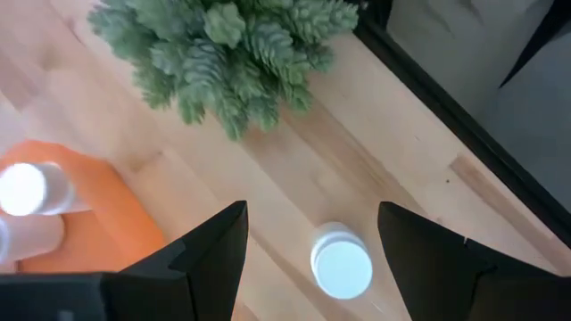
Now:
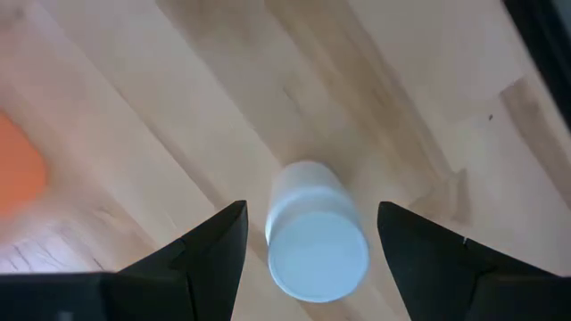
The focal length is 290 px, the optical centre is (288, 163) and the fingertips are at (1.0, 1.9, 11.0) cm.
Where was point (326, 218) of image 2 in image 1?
[345, 246]
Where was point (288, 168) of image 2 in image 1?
[319, 227]
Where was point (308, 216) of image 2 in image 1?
[334, 246]
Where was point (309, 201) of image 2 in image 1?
[334, 239]
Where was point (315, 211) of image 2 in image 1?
[338, 242]
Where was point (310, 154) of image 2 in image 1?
[333, 217]
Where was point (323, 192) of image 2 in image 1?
[342, 234]
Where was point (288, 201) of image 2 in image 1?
[322, 241]
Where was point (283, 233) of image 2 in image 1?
[321, 259]
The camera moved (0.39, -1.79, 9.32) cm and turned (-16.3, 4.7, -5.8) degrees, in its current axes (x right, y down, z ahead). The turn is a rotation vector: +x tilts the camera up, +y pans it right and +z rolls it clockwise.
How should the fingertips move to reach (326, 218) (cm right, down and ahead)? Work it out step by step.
Match in image 1: (345, 246)
Lens distortion: small
Corrected for the turn = (345, 246) rotated by (16.3, -4.7, 5.8) degrees = (315, 165)
Parallax in y = 165 - 218 = -53 px
Pixels from centre = 165 - 163 = 2 px
Depth = (focal length × move down - pixels from centre × move ahead) / parallax = (290 × (-1.79) - 2 × 9.32) / (-53) = (-519.1 - 18.64) / (-53) = -537.74 / (-53) = 10.1 cm
Right of the camera = (x - centre x) × depth / focal length = (326 - 288) × 10.1 / 290 = 1.3 cm
Down from the camera = (y - centre y) × depth / focal length = (218 - 163) × 10.1 / 290 = 1.9 cm
From the fingertips = (right, down, depth) - fingertips = (1.3, 1.9, 10.1) - (1.0, 1.9, 11.0) = (0.3, 0.0, -0.9) cm
If I closed now, would that point be between the fingertips? yes
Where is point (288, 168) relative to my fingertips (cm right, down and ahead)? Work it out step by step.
Match in image 1: (319, 227)
Lens distortion: small
Corrected for the turn = (319, 227) rotated by (16.3, -4.7, 5.8) degrees = (292, 145)
Parallax in y = 145 - 168 = -23 px
Pixels from centre = 145 - 163 = -18 px
Depth = (focal length × move down - pixels from centre × move ahead) / parallax = (290 × (-1.79) - (-18) × 9.32) / (-23) = (-519.1 - (-167.76)) / (-23) = -351.34 / (-23) = 15.3 cm
Right of the camera = (x - centre x) × depth / focal length = (288 - 288) × 15.3 / 290 = 0.0 cm
Down from the camera = (y - centre y) × depth / focal length = (168 - 163) × 15.3 / 290 = 0.3 cm
From the fingertips = (right, down, depth) - fingertips = (0.0, 0.3, 15.3) - (1.0, 1.9, 11.0) = (-1.0, -1.6, 4.3) cm
If I closed now, would that point be between the fingertips? no
